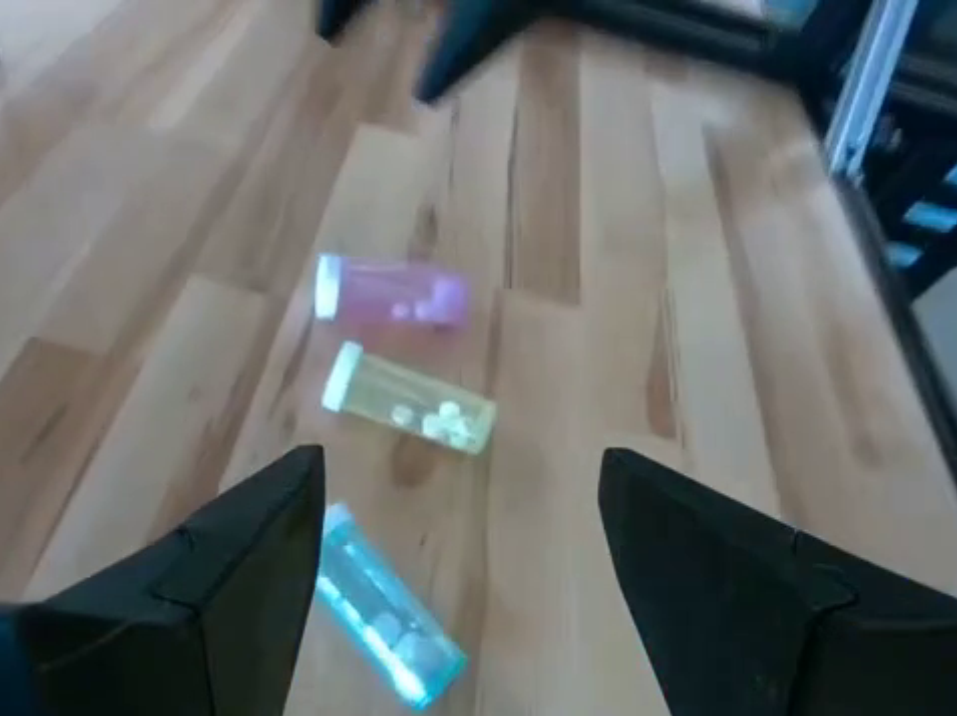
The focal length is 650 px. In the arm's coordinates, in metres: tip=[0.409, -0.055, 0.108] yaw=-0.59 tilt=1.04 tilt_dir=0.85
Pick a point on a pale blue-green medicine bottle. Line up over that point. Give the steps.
Pale blue-green medicine bottle: at (386, 620)
Spot straight below the gripper: (374, 659)
Error right in the picture ≈ 0.003 m
Error up in the picture ≈ 0.010 m
Picture right, in the arm's axes = (cos(yaw), sin(yaw)) = (cos(-0.59), sin(-0.59)) = (0.831, -0.556)
Picture up, in the arm's axes = (-sin(yaw), cos(yaw)) = (0.556, 0.831)
Move = error right · picture right + error up · picture up = 0.003 · (0.831, -0.556) + 0.010 · (0.556, 0.831) = (0.008, 0.007) m
Goal = tip + move = (0.409, -0.055) + (0.008, 0.007) = (0.417, -0.048) m
Distance to move = √(0.008² + 0.007²) = 0.011 m
Lined up to begin with (within 0.02 m)? 0.011 < 0.02, so yes
